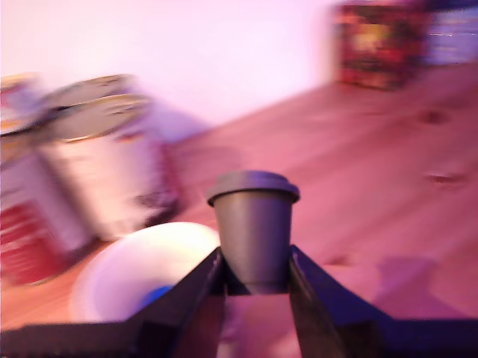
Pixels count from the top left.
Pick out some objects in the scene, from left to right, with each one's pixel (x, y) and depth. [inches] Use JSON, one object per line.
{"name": "tin can", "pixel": [22, 105], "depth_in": 12.5}
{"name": "tin can", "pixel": [42, 231], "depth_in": 11.6}
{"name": "tin can", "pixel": [80, 92], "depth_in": 15.4}
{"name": "tin can", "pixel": [110, 150], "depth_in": 11.4}
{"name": "white bowl", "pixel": [114, 286], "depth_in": 8.3}
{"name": "red patterned box", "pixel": [382, 45], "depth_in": 20.2}

